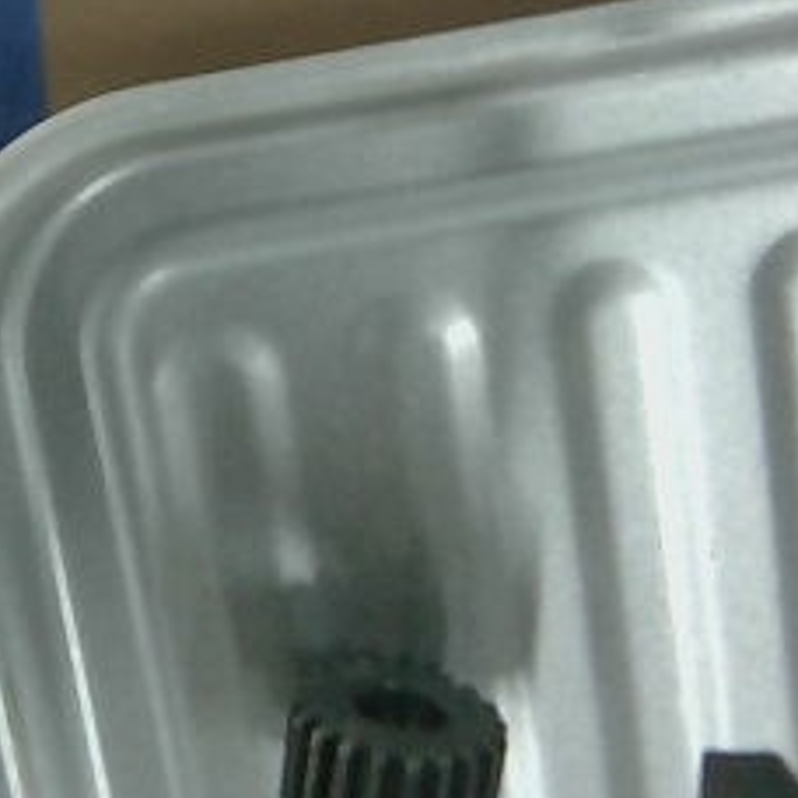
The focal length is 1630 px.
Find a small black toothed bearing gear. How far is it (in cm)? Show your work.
Pixel: (393, 750)
Edges: (284, 746), (499, 777)
Size in pixels = sqrt((499 - 284)**2 + (777 - 746)**2) = 217 px
Actual size ~ 2.1 cm
Distance from the camera = focal length * actual size / size in pixels = 1630 * 2.1 / 217 = 15.8 cm
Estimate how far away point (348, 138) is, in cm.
15.9
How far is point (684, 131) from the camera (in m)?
0.159
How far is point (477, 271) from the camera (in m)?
0.163
